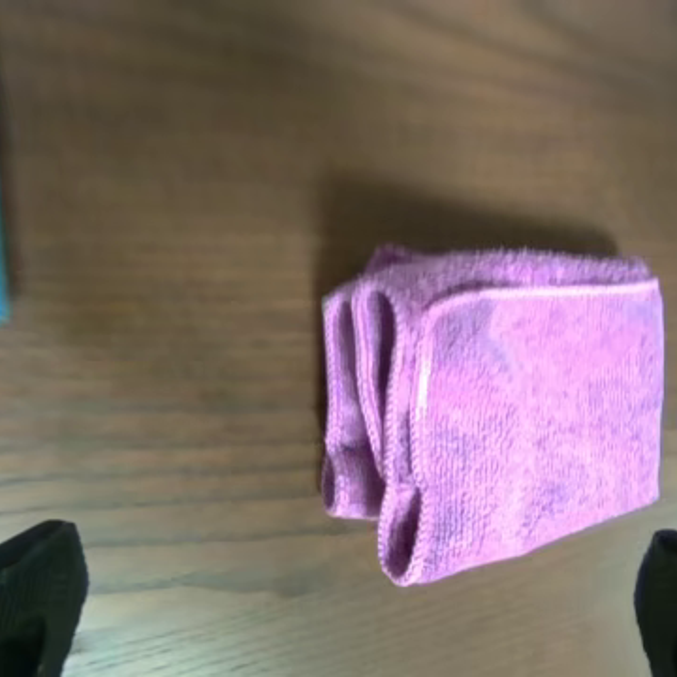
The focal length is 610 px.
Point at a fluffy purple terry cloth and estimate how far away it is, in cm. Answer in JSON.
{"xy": [495, 346], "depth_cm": 21.7}
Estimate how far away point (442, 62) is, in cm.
25.7
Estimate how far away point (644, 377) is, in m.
0.253
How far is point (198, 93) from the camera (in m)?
0.218
